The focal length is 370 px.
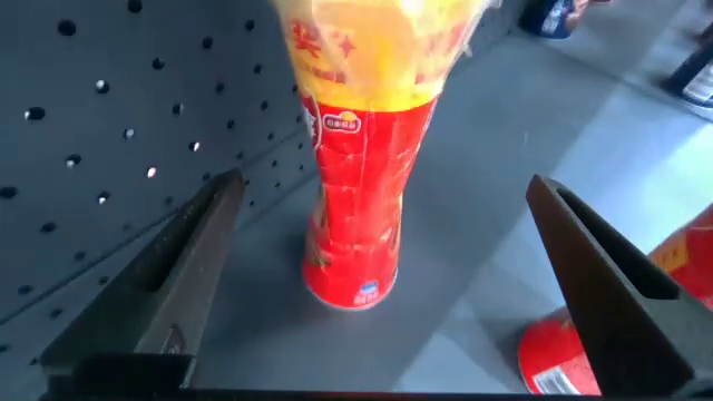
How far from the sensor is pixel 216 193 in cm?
11.0

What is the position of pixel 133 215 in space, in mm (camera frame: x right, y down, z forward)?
(-122, 6, 197)

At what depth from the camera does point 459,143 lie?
331 mm

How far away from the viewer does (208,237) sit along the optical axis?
9.8cm

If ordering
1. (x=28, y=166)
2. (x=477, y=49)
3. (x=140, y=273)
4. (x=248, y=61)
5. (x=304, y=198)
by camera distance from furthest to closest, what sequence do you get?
(x=477, y=49), (x=304, y=198), (x=248, y=61), (x=28, y=166), (x=140, y=273)

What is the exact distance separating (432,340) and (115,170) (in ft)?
0.66

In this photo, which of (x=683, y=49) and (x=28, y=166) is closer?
(x=28, y=166)

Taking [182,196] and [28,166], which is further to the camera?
[182,196]

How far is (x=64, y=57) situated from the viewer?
0.13m

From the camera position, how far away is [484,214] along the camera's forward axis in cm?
29.1

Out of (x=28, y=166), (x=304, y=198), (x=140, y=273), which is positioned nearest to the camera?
(x=140, y=273)

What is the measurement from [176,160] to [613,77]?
44.9 centimetres

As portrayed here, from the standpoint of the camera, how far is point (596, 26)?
1.522 ft

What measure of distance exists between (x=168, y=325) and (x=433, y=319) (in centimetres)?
19.1

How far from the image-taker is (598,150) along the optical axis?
13.47 inches

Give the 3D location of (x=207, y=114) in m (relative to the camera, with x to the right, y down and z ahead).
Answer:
(-0.081, -0.050, 0.197)

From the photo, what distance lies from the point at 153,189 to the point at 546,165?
31.1 centimetres

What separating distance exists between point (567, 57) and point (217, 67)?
404mm

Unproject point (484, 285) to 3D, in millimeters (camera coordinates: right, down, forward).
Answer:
(91, 57, 258)

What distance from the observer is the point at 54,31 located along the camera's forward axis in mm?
125

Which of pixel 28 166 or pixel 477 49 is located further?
pixel 477 49

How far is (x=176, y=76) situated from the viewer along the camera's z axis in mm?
170

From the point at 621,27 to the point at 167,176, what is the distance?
56.2cm
